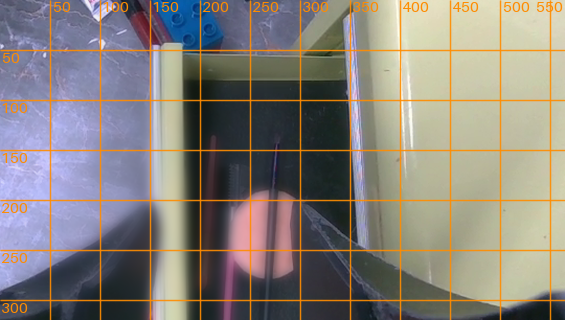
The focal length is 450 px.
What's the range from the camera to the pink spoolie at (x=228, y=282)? 31.0 cm
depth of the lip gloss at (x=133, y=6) 31.9 cm
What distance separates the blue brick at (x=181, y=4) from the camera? 30.2 cm
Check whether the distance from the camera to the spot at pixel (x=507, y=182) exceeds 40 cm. no
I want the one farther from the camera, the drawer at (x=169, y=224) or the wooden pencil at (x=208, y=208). the wooden pencil
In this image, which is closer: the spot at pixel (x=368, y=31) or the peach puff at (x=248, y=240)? the spot at pixel (x=368, y=31)
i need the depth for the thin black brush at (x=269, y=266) 30.4 cm
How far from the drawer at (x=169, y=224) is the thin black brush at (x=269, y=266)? 8.4 cm
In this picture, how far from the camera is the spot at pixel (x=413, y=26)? 18.0 cm
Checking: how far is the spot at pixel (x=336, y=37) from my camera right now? 26.5 cm
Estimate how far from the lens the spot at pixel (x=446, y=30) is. 18.0 cm
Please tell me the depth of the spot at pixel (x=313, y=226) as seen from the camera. 11.9 cm
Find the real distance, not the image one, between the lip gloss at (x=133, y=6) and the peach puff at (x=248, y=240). 18.7 cm
